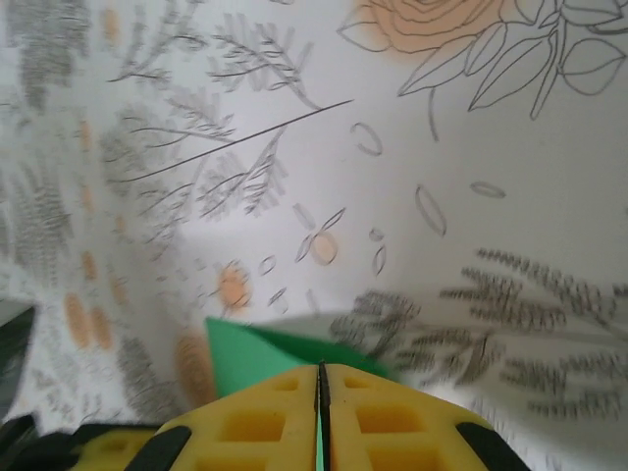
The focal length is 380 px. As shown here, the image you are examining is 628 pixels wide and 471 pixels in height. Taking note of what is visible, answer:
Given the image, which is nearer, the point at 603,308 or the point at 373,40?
the point at 603,308

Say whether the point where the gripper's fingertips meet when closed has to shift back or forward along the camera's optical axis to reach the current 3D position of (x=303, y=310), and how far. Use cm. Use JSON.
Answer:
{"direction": "forward", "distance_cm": 2.9}

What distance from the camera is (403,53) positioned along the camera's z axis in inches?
3.51

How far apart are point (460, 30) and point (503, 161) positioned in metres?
0.029

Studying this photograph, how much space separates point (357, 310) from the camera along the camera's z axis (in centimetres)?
10.9

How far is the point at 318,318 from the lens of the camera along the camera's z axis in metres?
0.119

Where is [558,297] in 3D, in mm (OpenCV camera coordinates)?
(49, 13, 77)

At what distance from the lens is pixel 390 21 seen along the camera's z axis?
0.295 feet

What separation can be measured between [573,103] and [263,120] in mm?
83

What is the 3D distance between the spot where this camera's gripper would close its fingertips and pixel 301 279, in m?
0.036

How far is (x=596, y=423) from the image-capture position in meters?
0.076

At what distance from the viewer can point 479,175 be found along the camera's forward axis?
0.083m

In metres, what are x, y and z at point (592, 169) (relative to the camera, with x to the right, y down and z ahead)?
(0.051, -0.012, 0.070)

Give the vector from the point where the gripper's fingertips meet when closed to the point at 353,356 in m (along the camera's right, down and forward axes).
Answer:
(0.010, 0.000, 0.019)

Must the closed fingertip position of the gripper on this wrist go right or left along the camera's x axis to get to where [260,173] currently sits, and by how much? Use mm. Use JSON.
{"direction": "left", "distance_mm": 20}

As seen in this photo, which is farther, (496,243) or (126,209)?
(126,209)

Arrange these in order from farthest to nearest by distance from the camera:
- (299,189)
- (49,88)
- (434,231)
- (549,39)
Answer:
(49,88)
(299,189)
(434,231)
(549,39)

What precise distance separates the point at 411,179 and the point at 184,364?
13.9 centimetres

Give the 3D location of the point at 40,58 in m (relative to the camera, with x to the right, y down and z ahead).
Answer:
(-0.167, -0.107, 0.229)

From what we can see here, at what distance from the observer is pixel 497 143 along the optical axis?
0.080 meters

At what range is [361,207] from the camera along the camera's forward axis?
0.103 m

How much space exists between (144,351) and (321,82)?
0.169 metres

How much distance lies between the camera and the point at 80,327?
259mm

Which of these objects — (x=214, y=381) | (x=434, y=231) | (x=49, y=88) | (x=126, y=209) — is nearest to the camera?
(x=434, y=231)

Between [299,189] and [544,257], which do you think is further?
[299,189]

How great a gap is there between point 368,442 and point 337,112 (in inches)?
3.11

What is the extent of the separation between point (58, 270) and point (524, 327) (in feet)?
0.974
